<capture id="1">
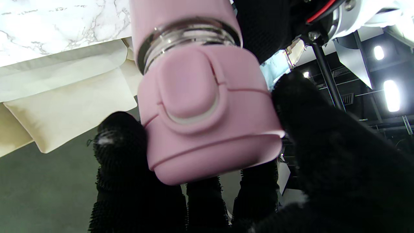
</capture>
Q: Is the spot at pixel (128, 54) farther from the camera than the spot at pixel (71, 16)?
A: yes
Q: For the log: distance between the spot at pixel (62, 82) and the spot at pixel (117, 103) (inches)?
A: 6.3 inches
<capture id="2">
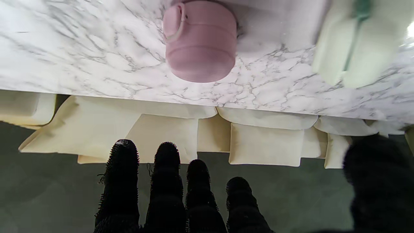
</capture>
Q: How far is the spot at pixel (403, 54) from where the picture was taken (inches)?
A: 8.0 inches
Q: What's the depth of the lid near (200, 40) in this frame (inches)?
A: 5.3 inches
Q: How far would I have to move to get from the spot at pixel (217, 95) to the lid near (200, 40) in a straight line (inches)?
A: 9.7 inches
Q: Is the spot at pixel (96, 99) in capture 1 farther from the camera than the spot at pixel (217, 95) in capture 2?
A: yes
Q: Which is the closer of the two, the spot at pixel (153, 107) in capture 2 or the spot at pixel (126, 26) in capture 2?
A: the spot at pixel (126, 26) in capture 2
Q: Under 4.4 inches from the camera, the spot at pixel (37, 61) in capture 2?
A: no
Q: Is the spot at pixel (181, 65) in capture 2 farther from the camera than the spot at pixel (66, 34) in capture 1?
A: no
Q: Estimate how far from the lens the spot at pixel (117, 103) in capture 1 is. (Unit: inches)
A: 23.7 inches
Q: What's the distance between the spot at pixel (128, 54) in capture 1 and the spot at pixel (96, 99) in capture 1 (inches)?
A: 8.3 inches
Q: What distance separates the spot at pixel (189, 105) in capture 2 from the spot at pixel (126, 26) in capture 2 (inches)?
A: 16.0 inches
